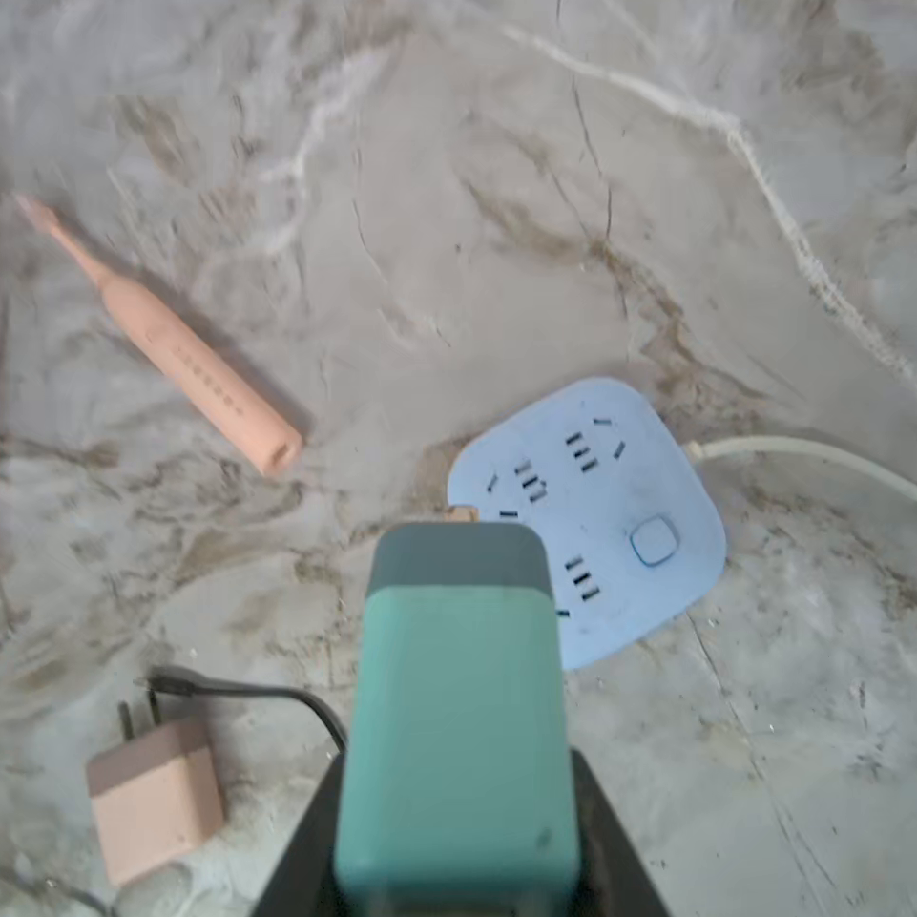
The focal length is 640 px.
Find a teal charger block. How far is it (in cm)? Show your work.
Pixel: (456, 850)
Edge pixels: (346, 752), (570, 756)
Size in pixels = √((570 - 346)² + (756 - 752)²) = 224 px
True size ≈ 2.4 cm
Depth = focal length · true size / size in pixels = 640 · 2.4 / 224 = 6.9 cm
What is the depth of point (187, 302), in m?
0.34
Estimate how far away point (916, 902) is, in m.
0.24
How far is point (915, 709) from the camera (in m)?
0.26
